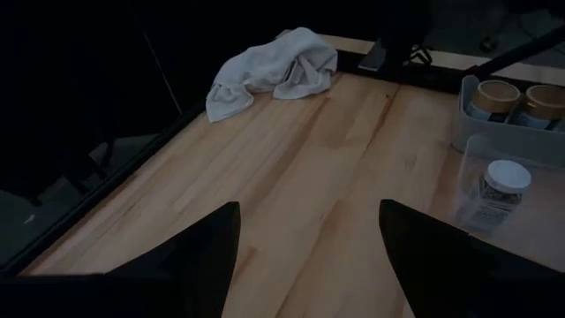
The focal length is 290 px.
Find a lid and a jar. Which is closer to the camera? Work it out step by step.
Lid: at (507, 175), depth ~ 34.8 cm
Jar: at (495, 100), depth ~ 43.8 cm
Depths: 34.8 < 43.8
Answer: lid
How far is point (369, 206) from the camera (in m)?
0.466
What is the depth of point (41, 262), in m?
0.456
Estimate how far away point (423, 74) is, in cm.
66.2
